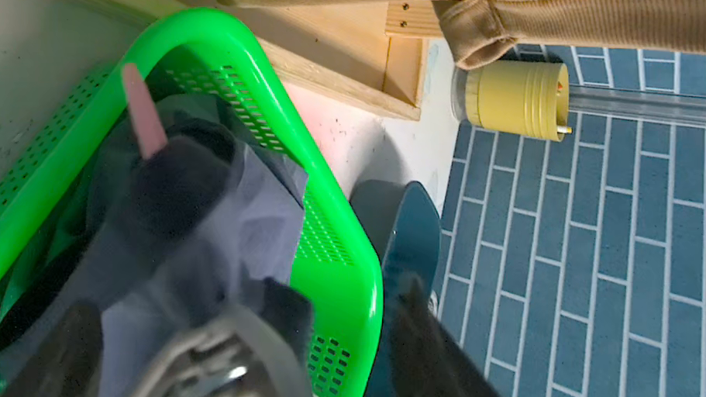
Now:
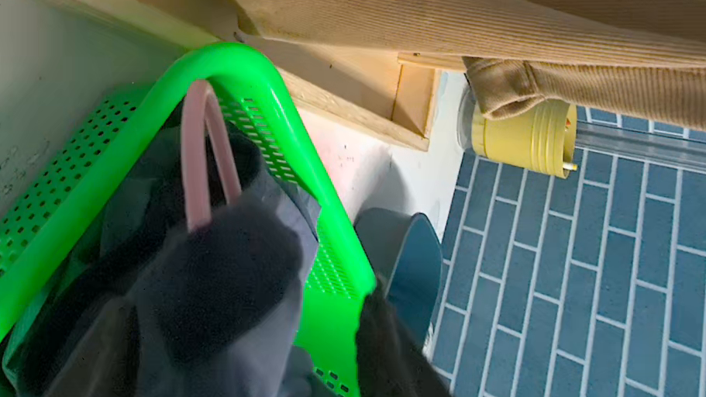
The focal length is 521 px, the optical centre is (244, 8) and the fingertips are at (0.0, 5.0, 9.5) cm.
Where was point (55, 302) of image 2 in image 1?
[40, 268]
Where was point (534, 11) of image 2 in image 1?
out of view
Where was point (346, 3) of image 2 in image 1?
out of view
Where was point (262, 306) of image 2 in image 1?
[215, 198]
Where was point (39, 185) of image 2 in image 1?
[22, 160]
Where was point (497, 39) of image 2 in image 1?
out of view
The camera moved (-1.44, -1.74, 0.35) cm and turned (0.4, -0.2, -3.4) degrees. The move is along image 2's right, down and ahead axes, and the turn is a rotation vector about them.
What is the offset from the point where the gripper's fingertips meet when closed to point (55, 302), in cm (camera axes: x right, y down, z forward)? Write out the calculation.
In image 1: (40, 268)
Lens distortion: small
Corrected for the turn = (40, 268) rotated by (-0.4, 0.2, 3.4) degrees = (26, 260)
Disparity in y = 260 - 302 = -42 px
Pixels from centre = 260 - 8 = 252 px
Depth = (focal length * move down - pixels from centre * move ahead) / disparity = (521 * (-1.74) - 252 * 0.35) / (-42) = (-906.54 - 88.2) / (-42) = -994.74 / (-42) = 23.7 cm
Right of the camera ~ -8.6 cm
Down from the camera ~ 12.4 cm
Offset = (right, down, depth) - fingertips = (-8.6, 12.4, 23.7) - (0.0, 5.0, 9.5) = (-8.6, 7.4, 14.2) cm
Between the fingers? no
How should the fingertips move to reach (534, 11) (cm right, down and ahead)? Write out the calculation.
In image 1: out of view, so can't triangulate
Depth ~ 21.8 cm
Right of the camera = (x - centre x) * depth / focal length = (534 - 244) * 21.8 / 521 = 12.1 cm
Down from the camera = (y - centre y) * depth / focal length = (11 - 8) * 21.8 / 521 = 0.1 cm
Offset = (right, down, depth) - fingertips = (12.1, 0.1, 21.8) - (0.0, 5.0, 9.5) = (12.1, -4.9, 12.3) cm
Between the fingers? no
